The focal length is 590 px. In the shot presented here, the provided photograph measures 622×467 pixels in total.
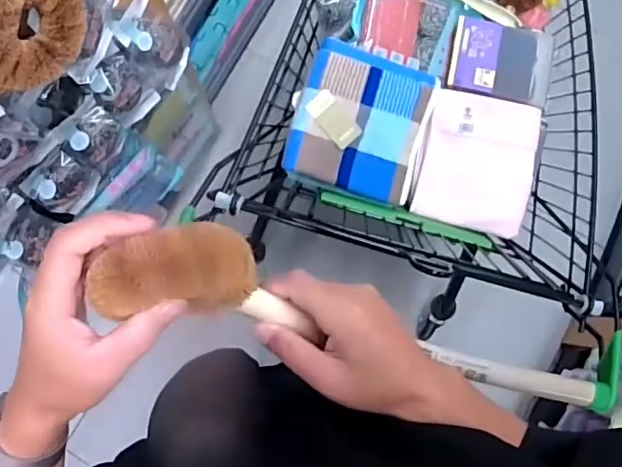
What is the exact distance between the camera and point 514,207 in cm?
88.5

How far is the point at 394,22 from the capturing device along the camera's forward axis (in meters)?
0.88

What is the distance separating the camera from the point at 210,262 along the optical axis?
28.1 centimetres

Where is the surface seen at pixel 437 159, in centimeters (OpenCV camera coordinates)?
(19.6, -10.8, 88.5)

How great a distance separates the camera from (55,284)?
27.0 centimetres

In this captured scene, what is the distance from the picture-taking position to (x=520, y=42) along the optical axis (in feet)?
2.79

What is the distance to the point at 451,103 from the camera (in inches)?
34.75

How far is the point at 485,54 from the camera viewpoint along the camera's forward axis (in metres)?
0.86

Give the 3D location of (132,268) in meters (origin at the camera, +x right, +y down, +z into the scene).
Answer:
(-0.083, 0.017, 0.268)

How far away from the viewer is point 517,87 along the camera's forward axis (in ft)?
2.84

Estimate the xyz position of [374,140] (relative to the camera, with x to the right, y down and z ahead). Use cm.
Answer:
(9.1, -12.8, 82.1)

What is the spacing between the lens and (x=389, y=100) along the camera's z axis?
0.82 meters
